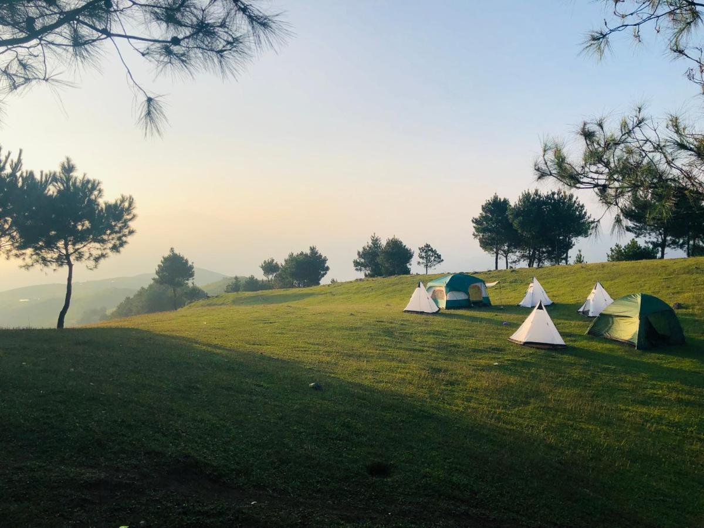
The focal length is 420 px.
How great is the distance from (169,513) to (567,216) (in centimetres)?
5963

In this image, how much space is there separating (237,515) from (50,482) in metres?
2.18

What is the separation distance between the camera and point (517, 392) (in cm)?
1337

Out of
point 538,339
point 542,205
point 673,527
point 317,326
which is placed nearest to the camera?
point 673,527

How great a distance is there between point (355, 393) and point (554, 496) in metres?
5.07

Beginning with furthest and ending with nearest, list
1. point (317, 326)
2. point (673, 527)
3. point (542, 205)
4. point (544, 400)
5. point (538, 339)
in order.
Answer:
point (542, 205), point (317, 326), point (538, 339), point (544, 400), point (673, 527)

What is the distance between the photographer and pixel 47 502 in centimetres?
446

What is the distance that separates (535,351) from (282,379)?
12.9m

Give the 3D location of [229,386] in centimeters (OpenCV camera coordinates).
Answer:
(-300, 300, 1035)

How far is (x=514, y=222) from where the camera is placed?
56.7m

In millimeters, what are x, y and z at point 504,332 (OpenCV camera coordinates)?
(8271, 3731, 22812)

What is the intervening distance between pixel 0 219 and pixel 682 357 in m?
31.4

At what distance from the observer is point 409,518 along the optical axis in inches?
221

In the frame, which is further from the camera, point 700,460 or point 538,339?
point 538,339

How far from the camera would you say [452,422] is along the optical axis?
32.4ft

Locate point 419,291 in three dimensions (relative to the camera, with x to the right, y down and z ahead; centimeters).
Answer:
(500, 203, 3136)

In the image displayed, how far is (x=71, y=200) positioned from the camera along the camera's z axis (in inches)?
885

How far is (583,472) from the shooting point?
330 inches

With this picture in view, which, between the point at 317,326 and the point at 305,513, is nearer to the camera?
the point at 305,513

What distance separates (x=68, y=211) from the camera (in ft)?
73.3

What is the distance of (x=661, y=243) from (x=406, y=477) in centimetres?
5586

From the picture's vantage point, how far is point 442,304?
3216 cm

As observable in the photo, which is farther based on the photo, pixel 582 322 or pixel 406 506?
pixel 582 322
